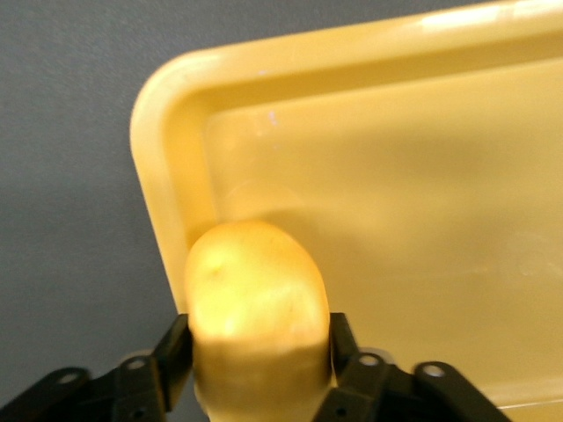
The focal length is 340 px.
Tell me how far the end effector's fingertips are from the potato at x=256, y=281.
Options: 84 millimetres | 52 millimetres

52 millimetres

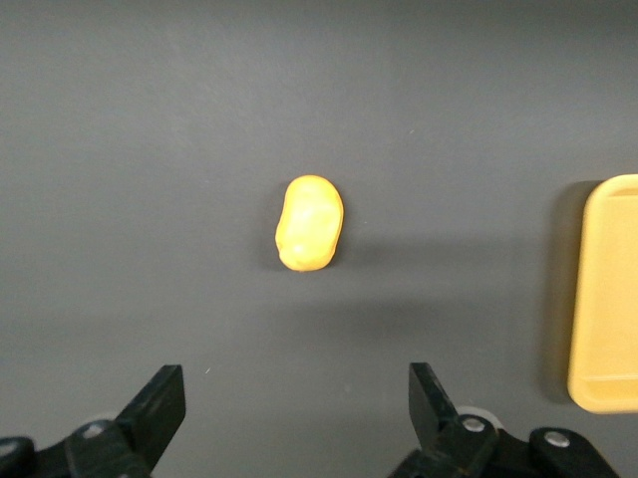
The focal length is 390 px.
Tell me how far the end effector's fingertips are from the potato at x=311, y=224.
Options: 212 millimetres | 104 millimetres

212 millimetres

